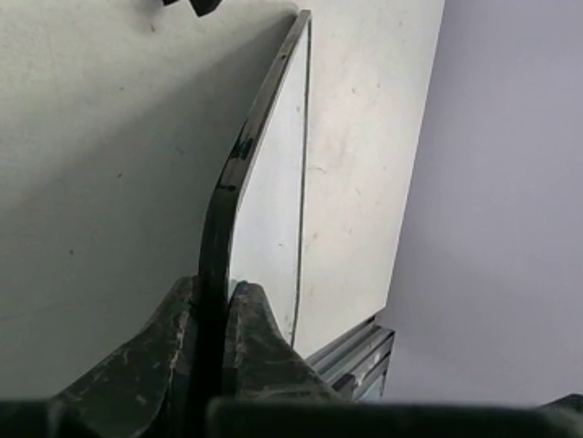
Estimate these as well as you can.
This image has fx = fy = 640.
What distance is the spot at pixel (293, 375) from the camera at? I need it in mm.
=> About 89 millimetres from the camera.
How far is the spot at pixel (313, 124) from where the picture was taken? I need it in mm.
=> Maybe 434 millimetres.
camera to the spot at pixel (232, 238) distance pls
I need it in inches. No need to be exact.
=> Somewhere near 5 inches.
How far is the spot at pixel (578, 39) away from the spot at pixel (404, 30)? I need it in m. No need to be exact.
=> Somewhere around 0.28 metres.
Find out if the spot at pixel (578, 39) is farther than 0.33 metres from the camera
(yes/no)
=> Yes.
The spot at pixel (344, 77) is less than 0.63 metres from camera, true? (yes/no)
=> Yes.
